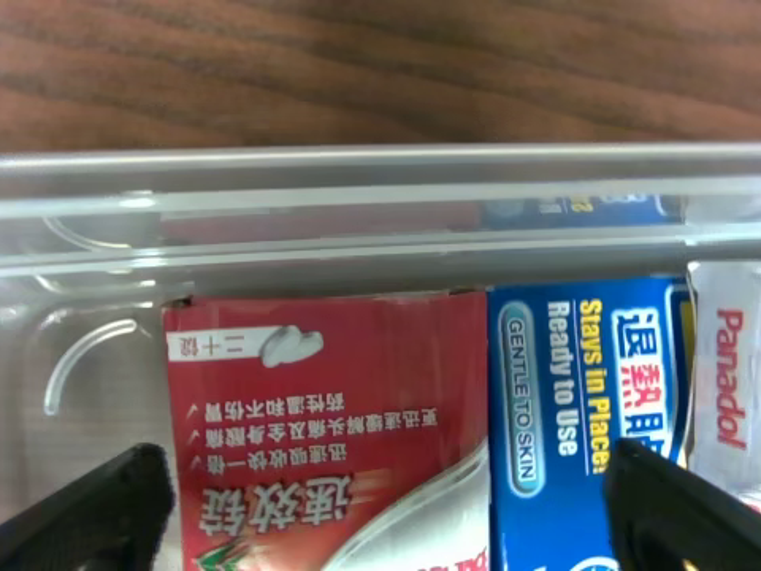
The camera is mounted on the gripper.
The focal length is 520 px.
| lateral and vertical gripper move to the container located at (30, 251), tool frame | left 87 mm and up 23 mm |
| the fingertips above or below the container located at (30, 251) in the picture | below |
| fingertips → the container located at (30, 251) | 103 mm |
